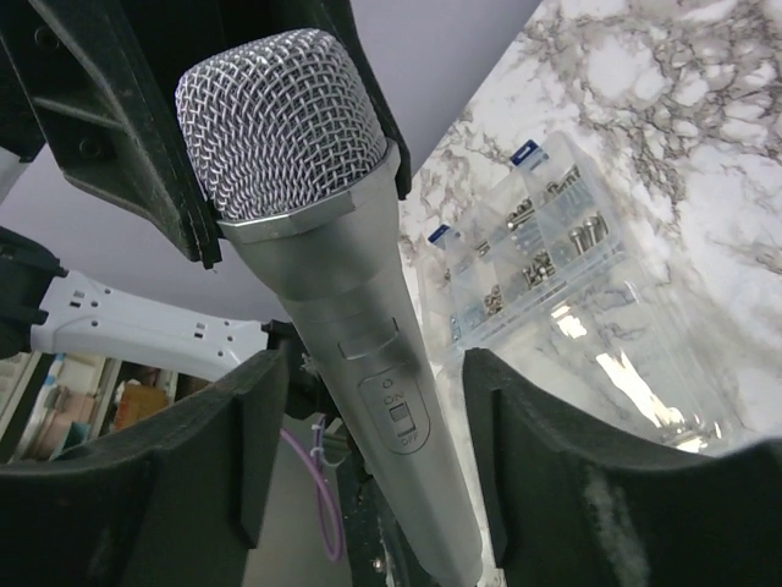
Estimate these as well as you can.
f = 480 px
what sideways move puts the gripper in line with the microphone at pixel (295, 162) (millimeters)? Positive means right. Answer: -14
